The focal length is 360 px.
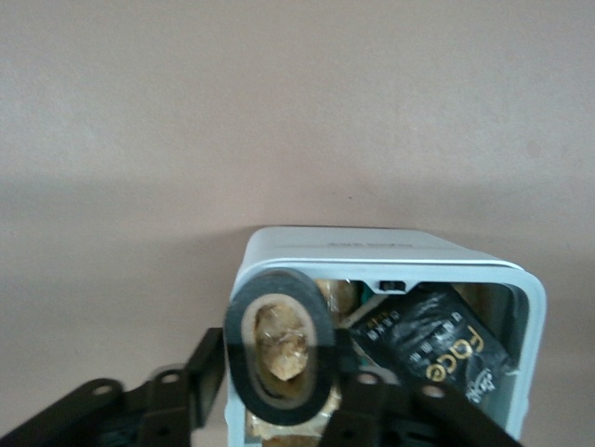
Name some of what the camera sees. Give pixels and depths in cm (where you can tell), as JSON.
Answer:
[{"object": "dark tape ring", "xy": [279, 346]}, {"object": "black snack packet", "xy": [437, 349], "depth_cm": 17.4}]

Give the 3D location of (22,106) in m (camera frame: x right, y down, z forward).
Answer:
(-0.190, -0.082, 0.244)

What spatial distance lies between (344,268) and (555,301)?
0.247 meters

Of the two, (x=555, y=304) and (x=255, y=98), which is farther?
(x=555, y=304)

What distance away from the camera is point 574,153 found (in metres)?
0.279

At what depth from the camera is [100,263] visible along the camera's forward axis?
268 mm

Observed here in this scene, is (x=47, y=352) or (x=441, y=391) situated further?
(x=47, y=352)

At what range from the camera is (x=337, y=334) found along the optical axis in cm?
15.1

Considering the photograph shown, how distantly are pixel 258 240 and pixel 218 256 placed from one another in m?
0.061

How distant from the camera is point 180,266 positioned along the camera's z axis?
273mm

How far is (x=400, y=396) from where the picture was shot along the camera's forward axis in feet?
0.374

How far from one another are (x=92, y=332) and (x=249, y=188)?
167mm

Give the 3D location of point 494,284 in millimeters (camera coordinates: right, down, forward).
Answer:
(100, 30, 186)

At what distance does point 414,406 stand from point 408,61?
23.3 cm

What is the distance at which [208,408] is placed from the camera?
0.438 feet

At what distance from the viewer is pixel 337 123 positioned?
0.261 m

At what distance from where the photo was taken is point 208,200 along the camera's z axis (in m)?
0.266

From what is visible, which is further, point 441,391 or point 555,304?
point 555,304
